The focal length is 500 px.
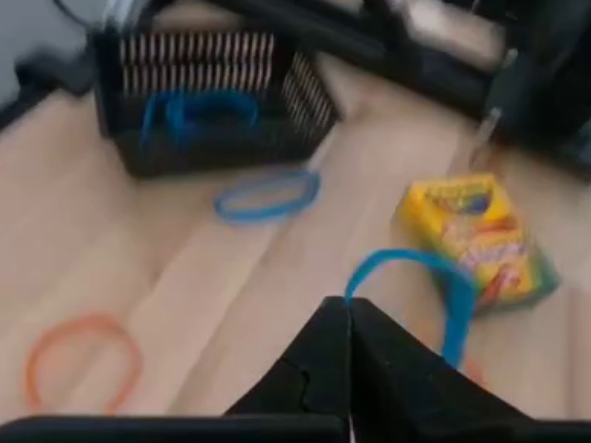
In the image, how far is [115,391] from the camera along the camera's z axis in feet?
0.825

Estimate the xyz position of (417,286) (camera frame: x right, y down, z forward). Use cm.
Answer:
(8.1, 4.3, 32.5)

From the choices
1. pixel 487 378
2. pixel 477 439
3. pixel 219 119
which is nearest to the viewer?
pixel 477 439

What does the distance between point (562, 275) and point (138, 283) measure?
0.964ft

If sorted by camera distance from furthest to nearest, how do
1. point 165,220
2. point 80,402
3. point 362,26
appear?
point 362,26, point 165,220, point 80,402

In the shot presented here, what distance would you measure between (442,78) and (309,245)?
220 mm

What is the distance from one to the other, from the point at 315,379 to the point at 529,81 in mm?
454

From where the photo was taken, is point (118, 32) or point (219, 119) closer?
point (118, 32)

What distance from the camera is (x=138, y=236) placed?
0.309 m

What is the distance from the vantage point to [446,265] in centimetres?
31.5

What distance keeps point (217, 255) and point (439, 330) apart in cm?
14.7

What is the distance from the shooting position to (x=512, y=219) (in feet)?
1.124

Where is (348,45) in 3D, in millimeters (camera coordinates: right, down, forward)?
(49, -161, 454)

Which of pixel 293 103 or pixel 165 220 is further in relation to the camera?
pixel 293 103

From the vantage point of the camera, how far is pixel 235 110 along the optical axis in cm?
39.5

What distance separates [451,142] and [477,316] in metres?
0.168

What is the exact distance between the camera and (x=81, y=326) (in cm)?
26.9

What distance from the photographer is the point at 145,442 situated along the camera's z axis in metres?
0.033

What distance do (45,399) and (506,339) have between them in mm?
268

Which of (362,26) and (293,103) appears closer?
(293,103)

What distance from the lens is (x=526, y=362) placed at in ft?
1.004

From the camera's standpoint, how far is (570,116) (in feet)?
1.338

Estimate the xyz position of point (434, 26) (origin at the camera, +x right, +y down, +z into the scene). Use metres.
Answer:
(0.148, -0.207, 0.526)
